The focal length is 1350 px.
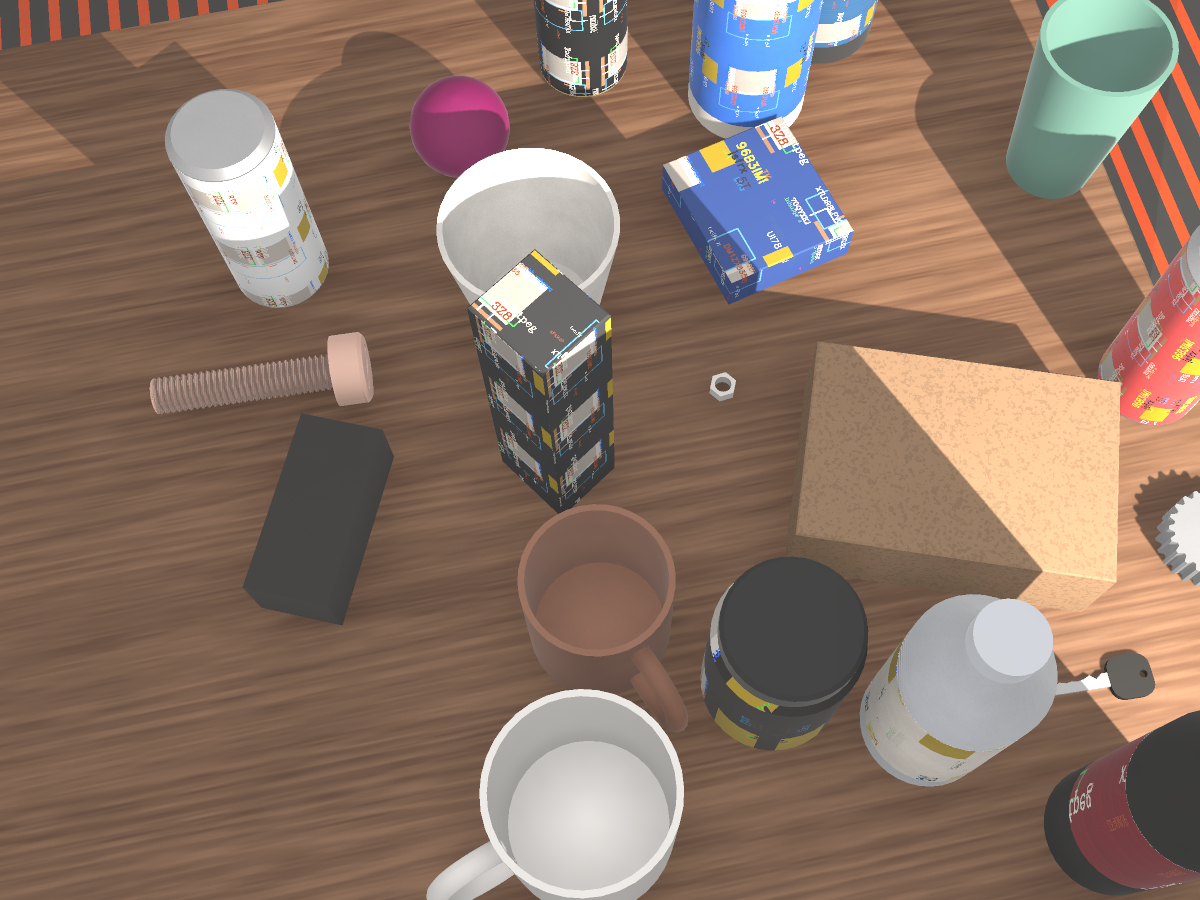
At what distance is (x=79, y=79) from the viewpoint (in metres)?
0.822

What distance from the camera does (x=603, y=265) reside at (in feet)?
2.180

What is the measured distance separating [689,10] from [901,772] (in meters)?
0.474

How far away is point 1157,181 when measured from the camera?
168.5 centimetres

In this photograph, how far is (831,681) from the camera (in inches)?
22.18

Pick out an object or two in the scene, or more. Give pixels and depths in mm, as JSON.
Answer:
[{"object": "mug", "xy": [602, 604], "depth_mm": 687}, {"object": "bottle", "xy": [960, 689], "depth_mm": 534}]

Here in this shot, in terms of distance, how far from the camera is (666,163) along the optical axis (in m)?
0.761

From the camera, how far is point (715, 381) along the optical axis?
730mm

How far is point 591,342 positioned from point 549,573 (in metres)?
0.155

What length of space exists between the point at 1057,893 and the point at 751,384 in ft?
0.970

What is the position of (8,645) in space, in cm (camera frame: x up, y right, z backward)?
(-10.0, -30.2, -68.9)

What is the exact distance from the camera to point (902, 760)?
0.622m

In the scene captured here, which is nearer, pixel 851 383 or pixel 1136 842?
pixel 1136 842

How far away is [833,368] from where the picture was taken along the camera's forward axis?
2.226 ft

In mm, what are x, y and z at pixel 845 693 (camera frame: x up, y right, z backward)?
(-105, 106, -581)

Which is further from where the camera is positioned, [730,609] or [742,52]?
[742,52]

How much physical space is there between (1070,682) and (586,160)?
393 millimetres

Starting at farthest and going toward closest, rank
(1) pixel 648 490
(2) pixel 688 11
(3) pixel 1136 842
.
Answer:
(2) pixel 688 11, (1) pixel 648 490, (3) pixel 1136 842
